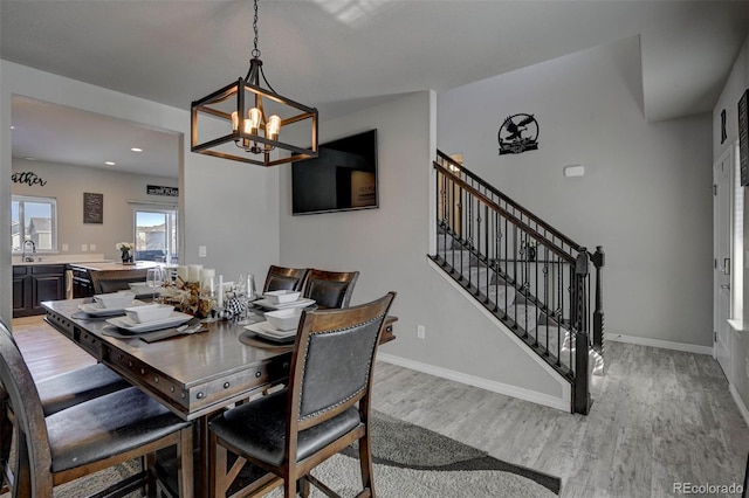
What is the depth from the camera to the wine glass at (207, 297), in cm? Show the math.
Edge pixels: (206, 275), (209, 320)
Real span across the line of sight ≈ 24.2 cm
Apparent span = √((209 − 206)² + (320 − 275)²) = 45 px
Focal length ≈ 360 px
Depth = focal length × real span / apparent span = 360 × 24.2 / 45 = 193.6 cm
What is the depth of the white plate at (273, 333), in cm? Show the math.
Edge pixels: (246, 325), (295, 339)
Real span across the line of sight ≈ 21.6 cm
Apparent span = √((295 − 246)² + (339 − 325)²) = 51 px
Depth = focal length × real span / apparent span = 360 × 21.6 / 51 = 152.5 cm
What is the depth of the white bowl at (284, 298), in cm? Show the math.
Edge pixels: (263, 298), (300, 294)
Real span across the line of sight ≈ 23.0 cm
Apparent span = √((300 − 263)² + (298 − 294)²) = 37 px
Depth = focal length × real span / apparent span = 360 × 23.0 / 37 = 223.8 cm
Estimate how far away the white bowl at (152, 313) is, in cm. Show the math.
Edge pixels: (126, 316), (174, 308)
Real span across the line of sight ≈ 22.7 cm
Apparent span = √((174 − 126)² + (316 − 308)²) = 49 px
Depth = focal length × real span / apparent span = 360 × 22.7 / 49 = 166.8 cm
